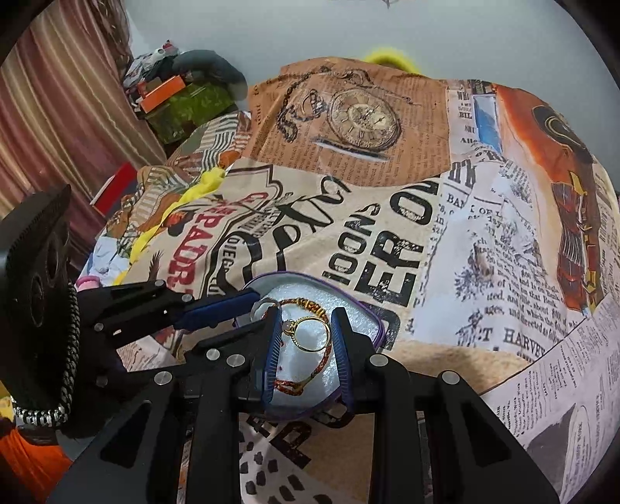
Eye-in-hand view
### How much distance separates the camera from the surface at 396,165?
Depth: 0.328 m.

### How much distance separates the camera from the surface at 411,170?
Depth: 0.312 m.

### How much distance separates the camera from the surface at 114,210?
Depth: 0.847 m.

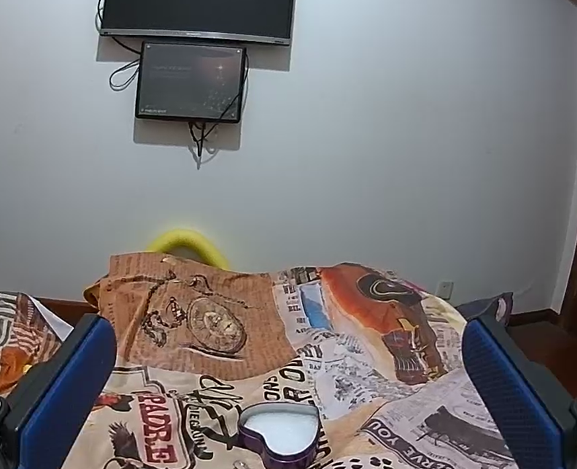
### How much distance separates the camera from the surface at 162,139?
Depth: 1.512 m.

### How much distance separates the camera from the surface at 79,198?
Depth: 1.497 m.

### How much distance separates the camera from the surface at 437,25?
Depth: 1.601 m.

